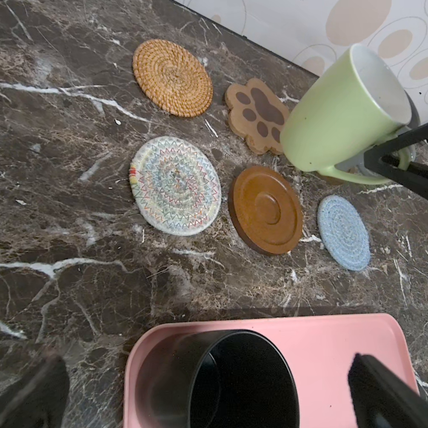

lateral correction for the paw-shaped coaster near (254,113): Right 6.8 cm
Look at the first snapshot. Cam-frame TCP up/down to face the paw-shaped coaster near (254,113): Up
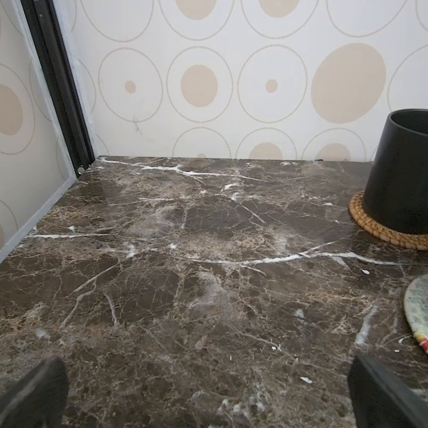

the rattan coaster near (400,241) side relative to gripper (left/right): Right
